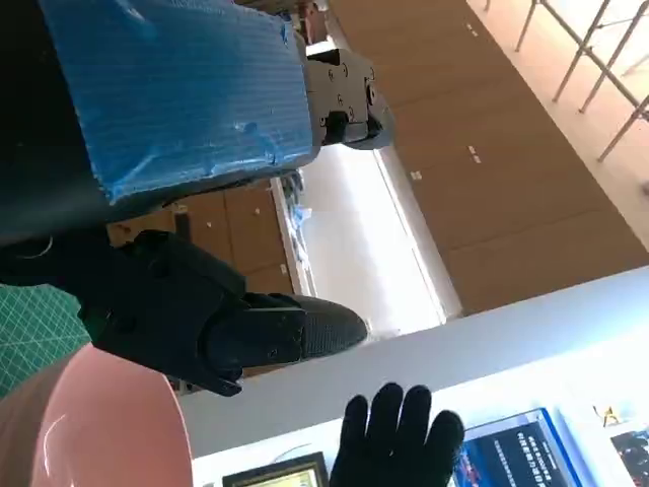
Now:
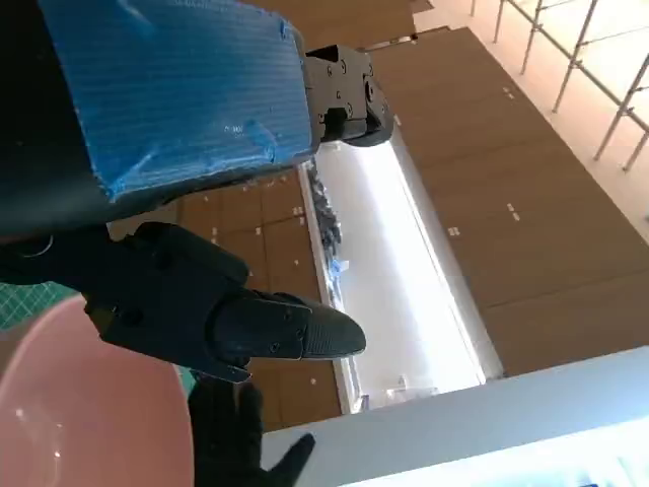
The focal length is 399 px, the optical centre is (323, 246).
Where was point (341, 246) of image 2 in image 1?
[303, 192]
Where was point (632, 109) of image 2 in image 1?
[591, 48]
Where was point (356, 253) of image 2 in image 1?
[318, 197]
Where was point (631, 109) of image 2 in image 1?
[590, 48]
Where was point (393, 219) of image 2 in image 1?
[356, 164]
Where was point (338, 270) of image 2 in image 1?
[300, 218]
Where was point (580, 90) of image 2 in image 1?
[542, 29]
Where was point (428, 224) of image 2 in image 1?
[391, 168]
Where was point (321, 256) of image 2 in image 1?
[283, 203]
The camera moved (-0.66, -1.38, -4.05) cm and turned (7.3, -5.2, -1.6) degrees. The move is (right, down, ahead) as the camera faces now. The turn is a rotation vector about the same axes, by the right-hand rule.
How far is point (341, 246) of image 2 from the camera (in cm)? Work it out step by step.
Same point in image 1: (303, 192)
Lens distortion: small
Without the rotation = (303, 192) rotated by (-7.3, 5.2, 1.6) degrees = (340, 243)
Disparity in y = 243 − 246 = -3 px, too small to triangulate
Depth by eye ≈ 255.0 cm
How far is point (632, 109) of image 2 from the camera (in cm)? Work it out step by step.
Same point in image 1: (591, 48)
Lens distortion: small
Without the rotation = (591, 48) rotated by (-7.3, 5.2, 1.6) degrees = (635, 105)
Disparity in y = 105 − 109 = -4 px, too small to triangulate
Depth by eye ≈ 256.3 cm
